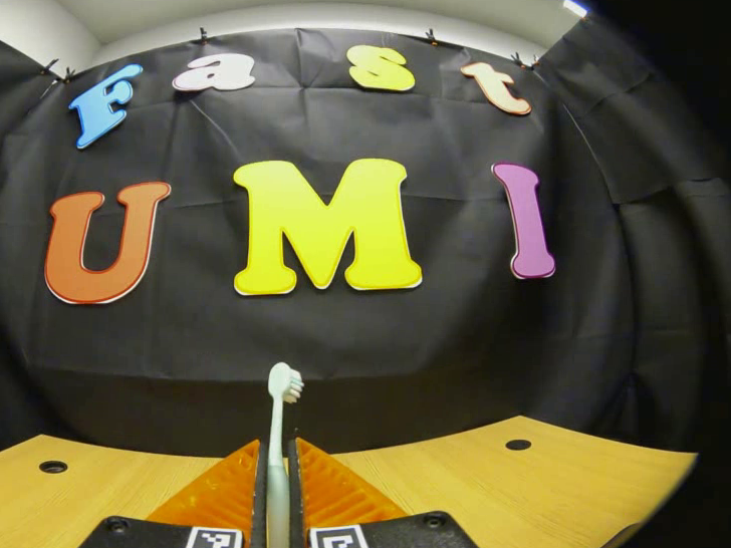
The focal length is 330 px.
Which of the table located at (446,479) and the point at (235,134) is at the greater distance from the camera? the point at (235,134)
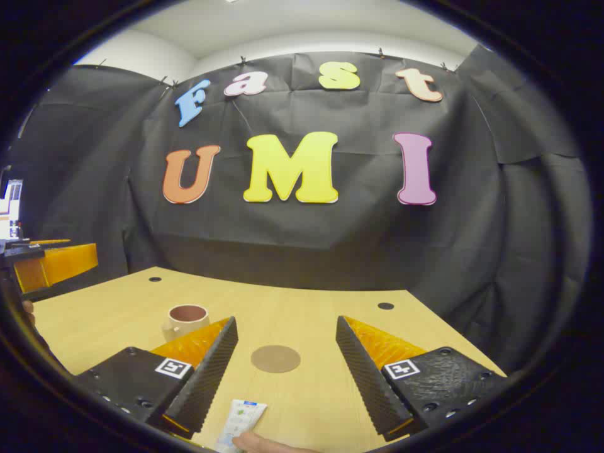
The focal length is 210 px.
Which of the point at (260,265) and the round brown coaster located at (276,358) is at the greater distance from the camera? the point at (260,265)
